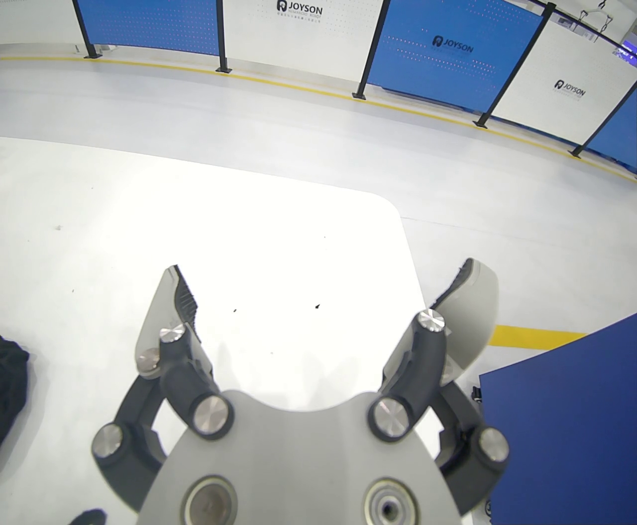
Operator: How far apart, point to point, are the point at column 524, row 136 and the point at column 502, row 398, in m? Round it. Just the number.
Robot: 3.3
Operator: farther from camera: the point at column 532, row 193 than the point at column 283, row 158? (Y/N)
Robot: Y.
Operator: Estimate how far from the lens the point at column 44, row 333 is. Use m. Round it. Just the number.
Robot: 0.2
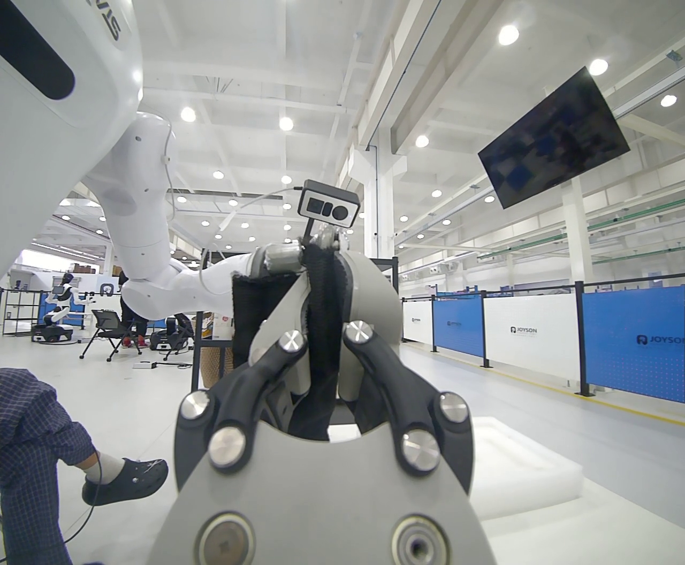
Operator: How far apart, point to point, are the point at column 432, row 130 and the point at column 390, row 35, in m? Round it. Just the number.
Robot: 1.5
Operator: farther from camera: the point at column 376, row 135 than the point at column 484, row 320? (Y/N)
Robot: Y.
Operator: Estimate how far from the lens the point at column 317, row 100 is. Use m. Round it. Just the number.
Robot: 4.0
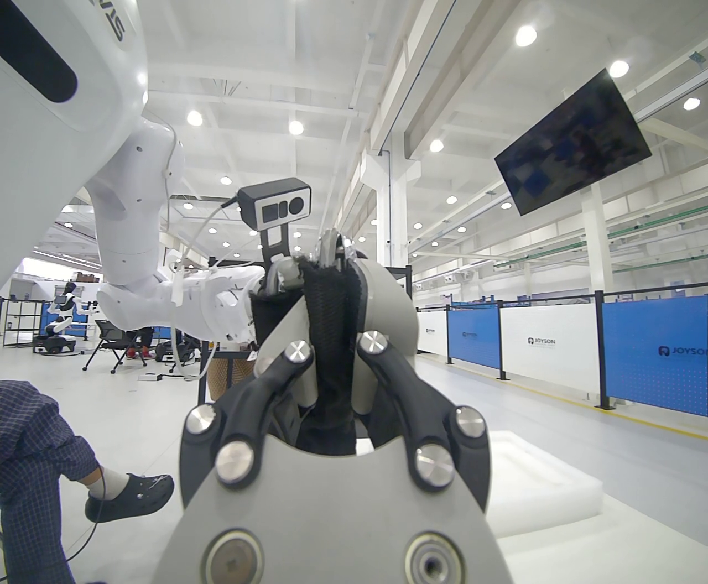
Operator: How far apart, point to point, are the point at column 562, row 399 and the point at column 326, row 128, in m? Round it. Just the number.
Robot: 5.0
Operator: farther from camera: the point at column 467, row 309 than the point at column 176, row 31? (Y/N)
Robot: Y.
Operator: Estimate how far from the lens the point at column 326, row 128 is. Use m. Round it. Just the number.
Robot: 4.4
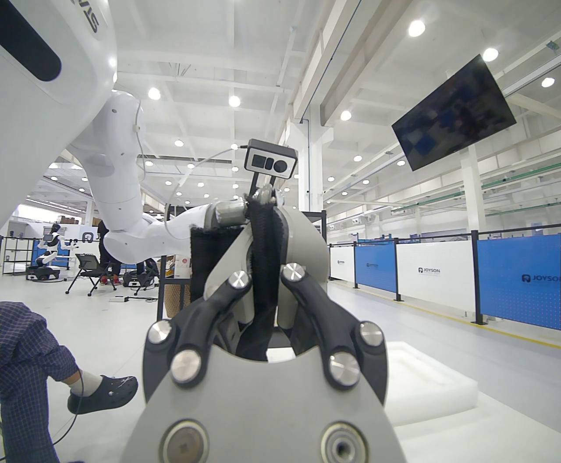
Operator: How far apart, point to point, are the point at column 424, row 36 and the point at column 475, row 218, in m? Round it. Just the number.
Robot: 2.6
Operator: farther from camera: the point at column 359, row 203 than the point at column 475, row 218? (Y/N)
Robot: Y.
Operator: Estimate how far from the lens the point at column 424, row 36 is. Use m. Round it. Just the number.
Robot: 2.7
